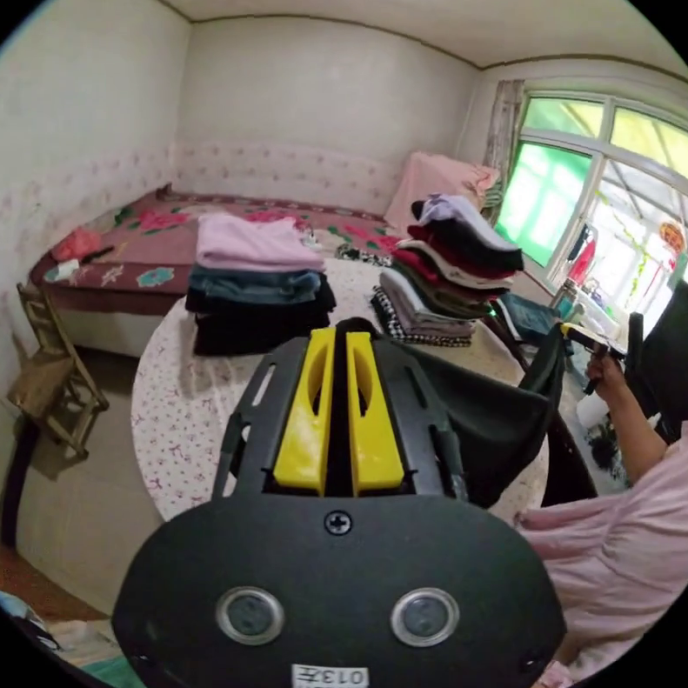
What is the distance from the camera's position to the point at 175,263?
1.16m

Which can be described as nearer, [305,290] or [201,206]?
[305,290]

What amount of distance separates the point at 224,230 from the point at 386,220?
107.27 inches

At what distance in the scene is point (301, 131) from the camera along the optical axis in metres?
2.12

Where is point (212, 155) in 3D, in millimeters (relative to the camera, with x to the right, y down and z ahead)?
(-1544, -2199, 2096)

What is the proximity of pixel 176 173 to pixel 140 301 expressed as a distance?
7.844 feet

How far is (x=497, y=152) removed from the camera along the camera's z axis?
1.77m

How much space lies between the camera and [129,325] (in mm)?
1078

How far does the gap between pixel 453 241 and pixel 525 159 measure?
2405 millimetres

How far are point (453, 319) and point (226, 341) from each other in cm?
82.7

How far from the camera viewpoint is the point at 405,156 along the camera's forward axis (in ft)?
8.04

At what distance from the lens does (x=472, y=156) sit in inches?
84.70

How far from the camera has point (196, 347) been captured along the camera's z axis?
0.65 meters

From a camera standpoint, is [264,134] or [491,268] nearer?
[491,268]

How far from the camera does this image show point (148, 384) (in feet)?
1.78

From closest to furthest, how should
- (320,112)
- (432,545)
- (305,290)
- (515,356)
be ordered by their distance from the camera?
(432,545) < (305,290) < (515,356) < (320,112)

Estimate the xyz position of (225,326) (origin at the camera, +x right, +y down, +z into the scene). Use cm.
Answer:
(-32.3, -4.6, 62.2)

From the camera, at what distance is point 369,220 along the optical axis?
2667 millimetres

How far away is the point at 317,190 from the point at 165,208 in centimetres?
176.3

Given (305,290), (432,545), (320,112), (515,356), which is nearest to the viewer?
(432,545)

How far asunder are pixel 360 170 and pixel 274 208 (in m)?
1.17

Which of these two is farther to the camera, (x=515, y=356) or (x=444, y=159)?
(x=444, y=159)

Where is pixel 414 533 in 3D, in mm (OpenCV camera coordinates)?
(16, 44, 46)
